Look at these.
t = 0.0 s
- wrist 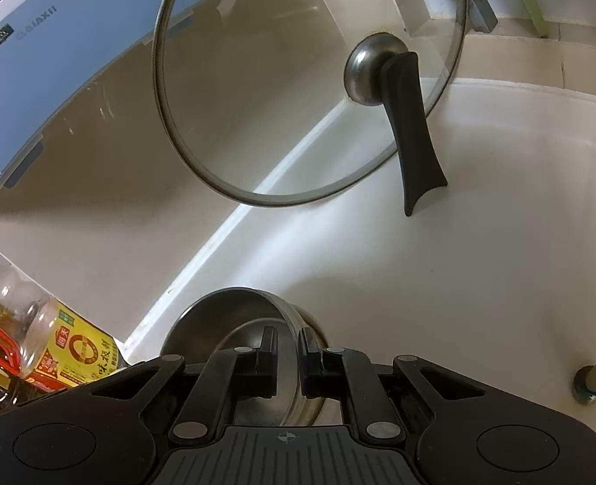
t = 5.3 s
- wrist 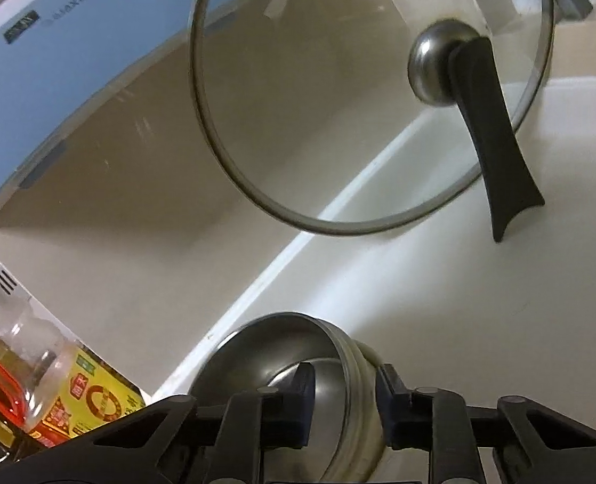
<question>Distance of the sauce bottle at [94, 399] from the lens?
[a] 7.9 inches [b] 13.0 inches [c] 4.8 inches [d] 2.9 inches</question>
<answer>b</answer>
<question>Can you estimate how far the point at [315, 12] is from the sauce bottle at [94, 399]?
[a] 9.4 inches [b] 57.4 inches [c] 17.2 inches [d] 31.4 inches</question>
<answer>c</answer>
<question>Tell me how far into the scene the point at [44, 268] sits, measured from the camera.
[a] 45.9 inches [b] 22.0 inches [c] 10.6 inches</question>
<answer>c</answer>
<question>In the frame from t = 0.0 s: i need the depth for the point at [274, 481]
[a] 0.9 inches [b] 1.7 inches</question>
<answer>b</answer>
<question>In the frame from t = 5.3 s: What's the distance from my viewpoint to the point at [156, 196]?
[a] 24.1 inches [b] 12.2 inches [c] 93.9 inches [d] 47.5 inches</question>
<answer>b</answer>
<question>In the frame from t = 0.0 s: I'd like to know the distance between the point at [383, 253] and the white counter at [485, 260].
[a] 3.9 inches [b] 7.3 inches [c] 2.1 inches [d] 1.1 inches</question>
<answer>a</answer>
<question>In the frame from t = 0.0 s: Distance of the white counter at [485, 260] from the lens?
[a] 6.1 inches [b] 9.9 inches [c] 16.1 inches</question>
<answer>b</answer>
